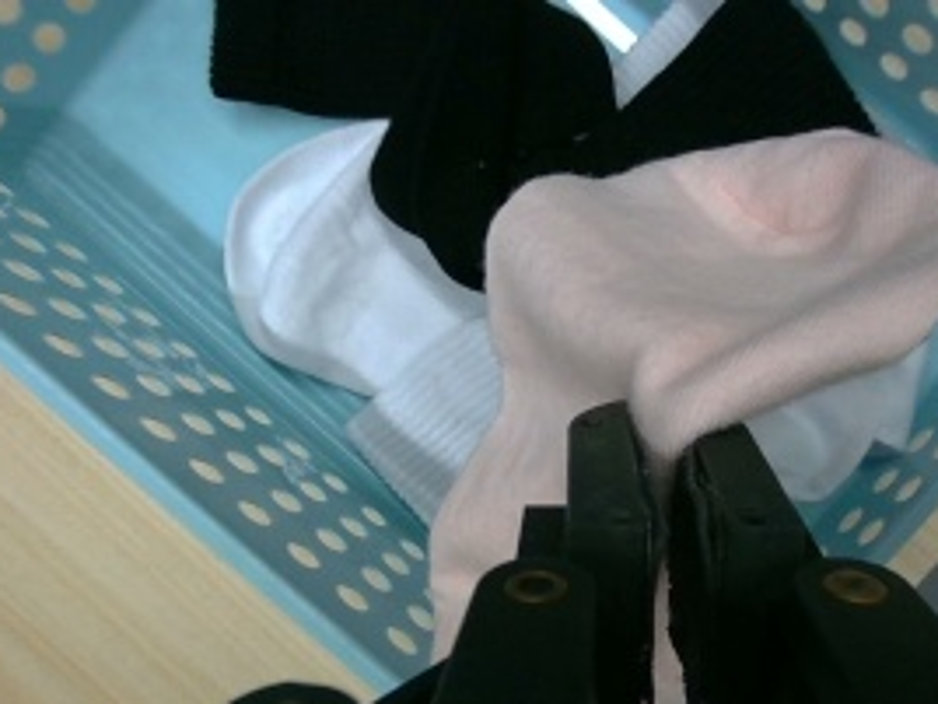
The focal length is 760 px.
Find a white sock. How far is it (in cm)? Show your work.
Pixel: (344, 292)
Edges: (279, 159), (394, 372)
Size in the image = √((394 - 279)² + (372 - 159)²) = 242 px
Physical size ≈ 7.3 cm
Distance from the camera = focal length · physical size / size in the image = 760 · 7.3 / 242 = 22.9 cm
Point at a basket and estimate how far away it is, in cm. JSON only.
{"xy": [36, 194], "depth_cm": 23.9}
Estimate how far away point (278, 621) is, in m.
0.25
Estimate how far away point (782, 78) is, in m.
0.20
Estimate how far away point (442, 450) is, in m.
0.23
